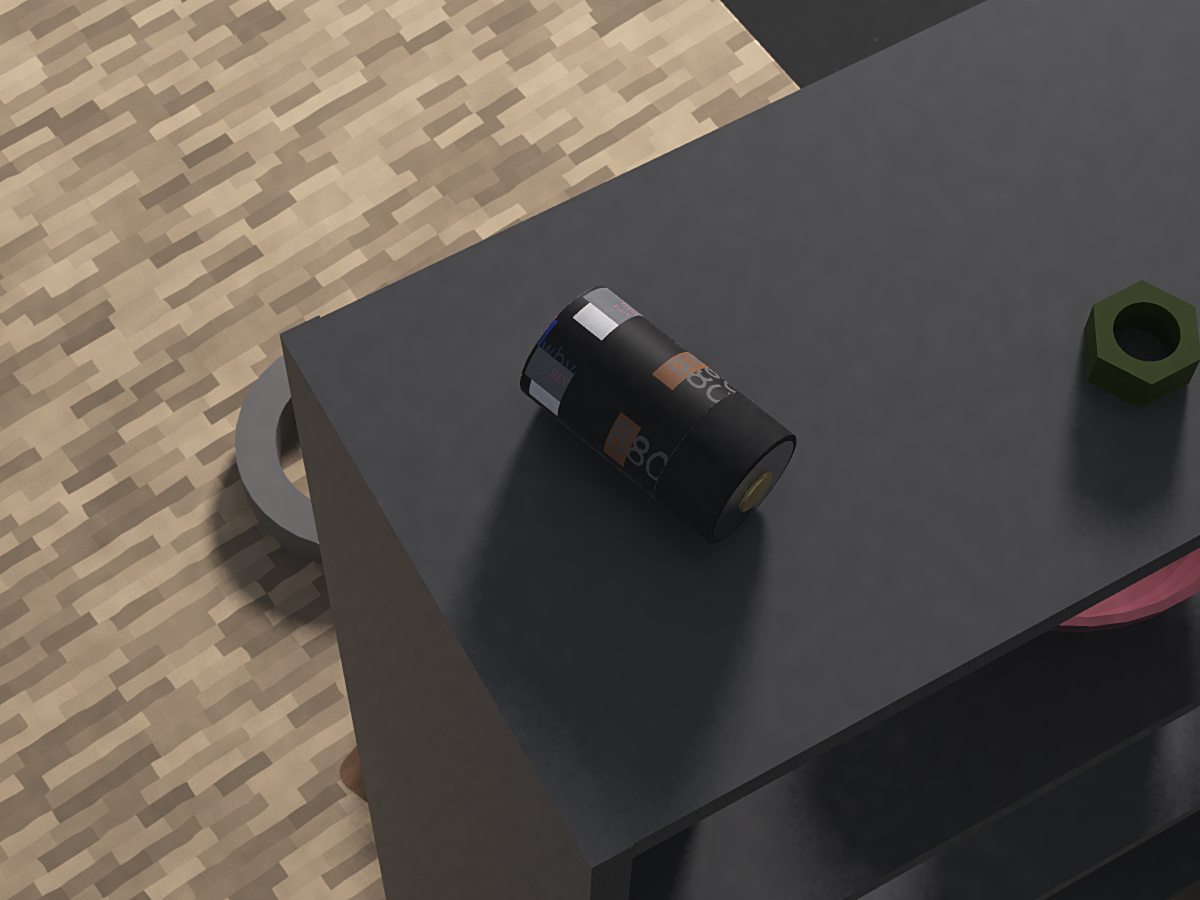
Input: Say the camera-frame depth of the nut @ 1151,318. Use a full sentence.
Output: The distance from the camera to the nut @ 1151,318 is 65.7 cm.
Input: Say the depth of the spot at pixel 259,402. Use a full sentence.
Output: The distance from the camera to the spot at pixel 259,402 is 123.1 cm.
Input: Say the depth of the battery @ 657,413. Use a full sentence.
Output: The distance from the camera to the battery @ 657,413 is 61.4 cm.
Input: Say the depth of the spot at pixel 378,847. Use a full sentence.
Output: The distance from the camera to the spot at pixel 378,847 is 103.4 cm.
